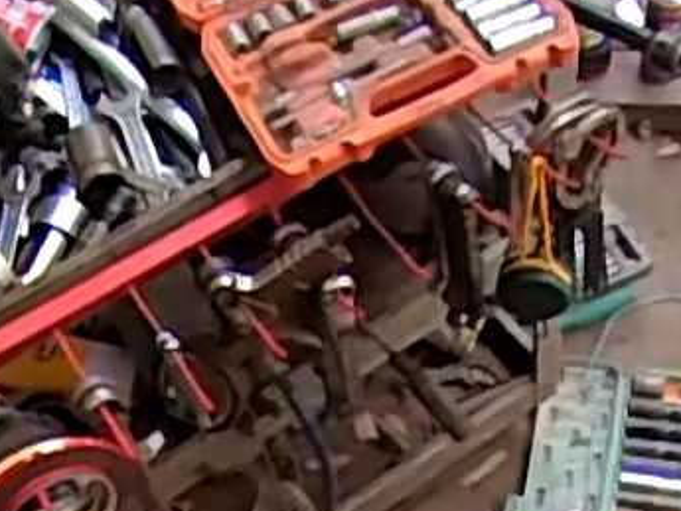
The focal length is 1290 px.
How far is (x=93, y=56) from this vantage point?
1044mm

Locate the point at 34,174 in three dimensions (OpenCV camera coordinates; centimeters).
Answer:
(-23.3, -6.2, 99.3)

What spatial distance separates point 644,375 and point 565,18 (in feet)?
2.654

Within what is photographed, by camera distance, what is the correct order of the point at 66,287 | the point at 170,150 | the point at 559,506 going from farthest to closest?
1. the point at 559,506
2. the point at 170,150
3. the point at 66,287

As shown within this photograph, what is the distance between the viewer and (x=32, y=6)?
1056mm

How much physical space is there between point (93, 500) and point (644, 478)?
834mm

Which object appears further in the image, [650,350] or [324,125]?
[650,350]

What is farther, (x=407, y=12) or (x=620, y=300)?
(x=620, y=300)

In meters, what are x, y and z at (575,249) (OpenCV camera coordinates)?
(0.198, -0.005, 1.079)

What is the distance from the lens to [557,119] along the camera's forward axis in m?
0.991

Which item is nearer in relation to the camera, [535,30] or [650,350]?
[535,30]

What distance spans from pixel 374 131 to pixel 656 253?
2.794ft

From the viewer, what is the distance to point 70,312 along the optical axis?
0.916 meters

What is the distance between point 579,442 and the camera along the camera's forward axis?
158.3cm

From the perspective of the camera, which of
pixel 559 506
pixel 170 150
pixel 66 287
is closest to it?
pixel 66 287

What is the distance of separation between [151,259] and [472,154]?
1.018ft

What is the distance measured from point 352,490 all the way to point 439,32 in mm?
695

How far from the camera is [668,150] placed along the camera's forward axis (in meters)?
1.763

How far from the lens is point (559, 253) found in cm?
111.2

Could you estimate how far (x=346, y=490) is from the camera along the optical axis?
1465 millimetres

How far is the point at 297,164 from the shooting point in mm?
893

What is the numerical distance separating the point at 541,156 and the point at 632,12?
3.075 ft

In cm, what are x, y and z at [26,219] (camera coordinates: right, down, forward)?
(-23.5, -2.6, 97.2)
